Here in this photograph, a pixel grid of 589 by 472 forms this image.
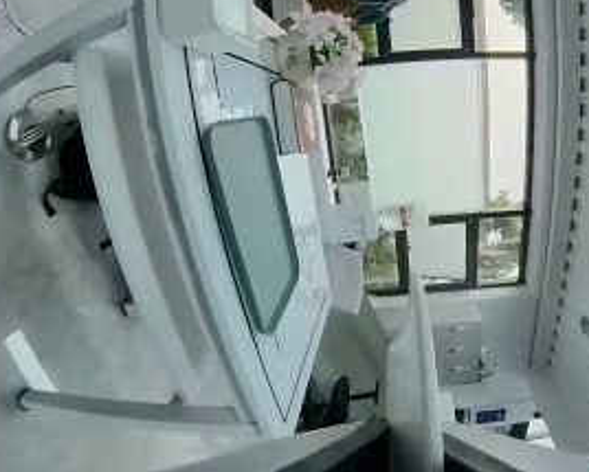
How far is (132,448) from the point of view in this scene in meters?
1.189

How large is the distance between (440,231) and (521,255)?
1.081 m

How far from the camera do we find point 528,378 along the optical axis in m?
3.395

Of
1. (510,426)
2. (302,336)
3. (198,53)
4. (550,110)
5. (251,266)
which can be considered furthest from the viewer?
(510,426)

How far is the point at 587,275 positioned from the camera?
7.775 ft

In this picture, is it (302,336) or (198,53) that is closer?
(198,53)

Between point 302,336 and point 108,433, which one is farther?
point 108,433

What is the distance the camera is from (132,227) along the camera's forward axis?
0.594 m

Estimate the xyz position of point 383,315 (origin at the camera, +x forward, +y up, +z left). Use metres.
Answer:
(3.482, -0.875, -0.951)

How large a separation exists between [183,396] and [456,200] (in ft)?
11.138

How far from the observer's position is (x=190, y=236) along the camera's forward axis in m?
0.433

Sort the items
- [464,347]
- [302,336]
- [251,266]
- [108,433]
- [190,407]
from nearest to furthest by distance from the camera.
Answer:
1. [251,266]
2. [190,407]
3. [302,336]
4. [108,433]
5. [464,347]

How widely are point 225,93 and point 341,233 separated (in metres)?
2.616

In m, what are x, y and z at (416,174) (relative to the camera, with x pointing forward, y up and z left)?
(3.335, 0.677, -1.266)

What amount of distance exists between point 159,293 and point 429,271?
3582mm

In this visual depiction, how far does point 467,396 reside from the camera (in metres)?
3.765

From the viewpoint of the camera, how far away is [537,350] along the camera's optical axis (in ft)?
10.645

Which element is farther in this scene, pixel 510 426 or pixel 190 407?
pixel 510 426

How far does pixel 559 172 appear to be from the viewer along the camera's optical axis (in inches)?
100.36

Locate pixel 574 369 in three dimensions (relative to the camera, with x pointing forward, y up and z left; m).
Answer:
(2.576, -1.485, -2.963)

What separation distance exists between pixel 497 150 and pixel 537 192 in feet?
2.116

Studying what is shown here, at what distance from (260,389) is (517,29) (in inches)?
150.19

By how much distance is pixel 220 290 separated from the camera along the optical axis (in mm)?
460
